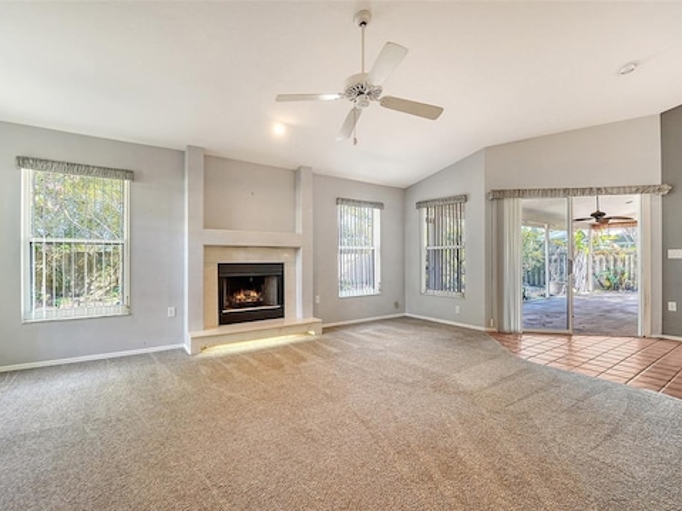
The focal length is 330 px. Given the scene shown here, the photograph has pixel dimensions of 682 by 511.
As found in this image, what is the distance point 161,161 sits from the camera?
4.27 m

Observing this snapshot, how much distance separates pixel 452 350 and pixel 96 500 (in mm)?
3703

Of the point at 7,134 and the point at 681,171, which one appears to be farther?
the point at 681,171

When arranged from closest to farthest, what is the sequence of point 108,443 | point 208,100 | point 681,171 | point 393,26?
point 108,443 → point 393,26 → point 208,100 → point 681,171

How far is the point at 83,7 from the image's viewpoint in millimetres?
2273

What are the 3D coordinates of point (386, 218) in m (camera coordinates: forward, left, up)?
(6.52, -0.89, 0.73)

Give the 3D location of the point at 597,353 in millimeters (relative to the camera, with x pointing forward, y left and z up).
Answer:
(4068, -3107, -1195)

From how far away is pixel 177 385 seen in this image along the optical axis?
3105 mm

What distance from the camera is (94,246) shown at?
389cm

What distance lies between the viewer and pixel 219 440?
7.10 feet

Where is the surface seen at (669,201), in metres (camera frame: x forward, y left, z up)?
(4.73, -4.62, 0.76)

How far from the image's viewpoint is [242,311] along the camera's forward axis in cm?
487

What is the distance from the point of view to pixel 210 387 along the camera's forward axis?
9.95 feet

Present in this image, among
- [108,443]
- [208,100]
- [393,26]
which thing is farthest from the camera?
[208,100]

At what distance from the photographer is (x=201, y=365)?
3.68 meters

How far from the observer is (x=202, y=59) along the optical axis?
285 centimetres

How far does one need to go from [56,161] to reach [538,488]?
5157 millimetres

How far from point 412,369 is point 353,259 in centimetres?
291

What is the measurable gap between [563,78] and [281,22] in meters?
3.03

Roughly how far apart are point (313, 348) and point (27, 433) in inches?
110

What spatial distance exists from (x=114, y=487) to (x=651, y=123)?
702 centimetres

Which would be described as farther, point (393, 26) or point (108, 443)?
point (393, 26)

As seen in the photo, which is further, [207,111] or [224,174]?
[224,174]
